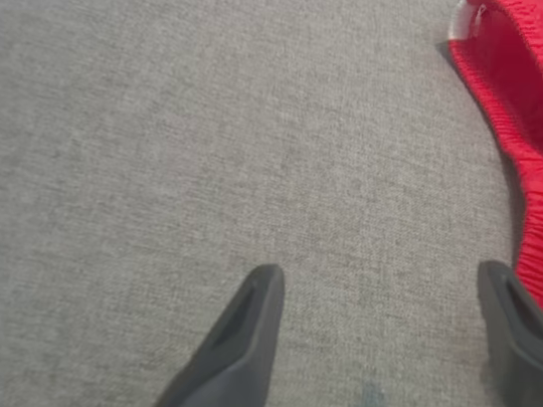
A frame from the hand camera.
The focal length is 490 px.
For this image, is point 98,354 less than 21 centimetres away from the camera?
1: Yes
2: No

1

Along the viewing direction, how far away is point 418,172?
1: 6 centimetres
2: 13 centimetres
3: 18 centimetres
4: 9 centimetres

3

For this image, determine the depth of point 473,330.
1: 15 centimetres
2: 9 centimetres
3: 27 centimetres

1

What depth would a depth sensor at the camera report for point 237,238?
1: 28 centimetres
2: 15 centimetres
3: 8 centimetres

2

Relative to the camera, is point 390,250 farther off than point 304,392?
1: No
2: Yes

2

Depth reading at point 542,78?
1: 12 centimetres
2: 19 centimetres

2

